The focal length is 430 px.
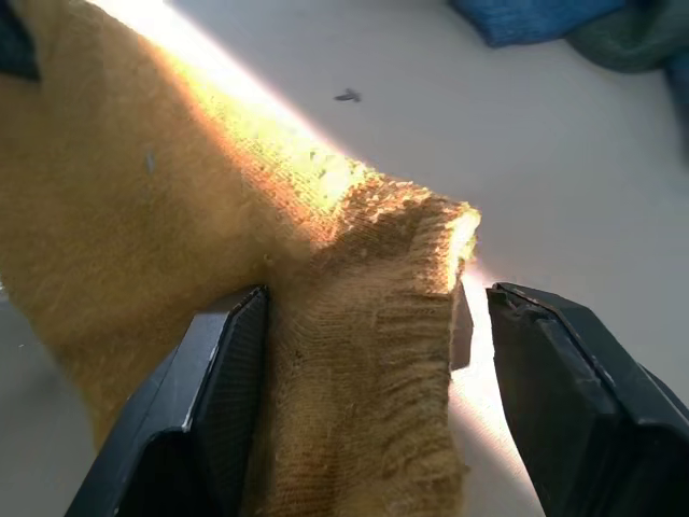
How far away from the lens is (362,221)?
9.7 cm

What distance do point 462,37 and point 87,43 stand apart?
0.130 m

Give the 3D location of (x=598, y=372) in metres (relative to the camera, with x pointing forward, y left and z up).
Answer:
(0.063, -0.039, -0.017)

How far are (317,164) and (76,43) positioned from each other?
72mm

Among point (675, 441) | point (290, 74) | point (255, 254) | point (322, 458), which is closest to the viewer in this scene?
point (675, 441)

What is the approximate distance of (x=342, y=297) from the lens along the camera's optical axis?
0.297 feet

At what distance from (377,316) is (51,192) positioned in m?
0.085

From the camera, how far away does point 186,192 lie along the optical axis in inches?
4.11

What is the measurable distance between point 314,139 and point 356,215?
0.047 meters

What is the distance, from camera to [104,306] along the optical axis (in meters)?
0.094

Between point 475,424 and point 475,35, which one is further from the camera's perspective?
point 475,35

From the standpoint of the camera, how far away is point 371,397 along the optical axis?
0.077m

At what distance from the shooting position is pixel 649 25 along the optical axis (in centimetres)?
15.9

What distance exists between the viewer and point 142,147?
0.107 metres

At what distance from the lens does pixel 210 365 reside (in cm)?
6.6

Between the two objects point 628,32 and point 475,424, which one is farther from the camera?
point 628,32

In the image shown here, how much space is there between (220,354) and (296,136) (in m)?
0.066

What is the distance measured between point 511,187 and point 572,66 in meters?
0.071

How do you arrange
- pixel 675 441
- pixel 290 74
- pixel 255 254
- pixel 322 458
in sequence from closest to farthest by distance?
pixel 675 441 < pixel 322 458 < pixel 255 254 < pixel 290 74

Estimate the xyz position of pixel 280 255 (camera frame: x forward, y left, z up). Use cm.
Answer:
(9.9, 1.3, 0.0)

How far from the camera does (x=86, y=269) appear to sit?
0.097 m

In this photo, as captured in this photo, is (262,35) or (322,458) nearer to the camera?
(322,458)

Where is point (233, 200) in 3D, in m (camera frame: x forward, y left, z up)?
(0.103, 0.025, 0.014)
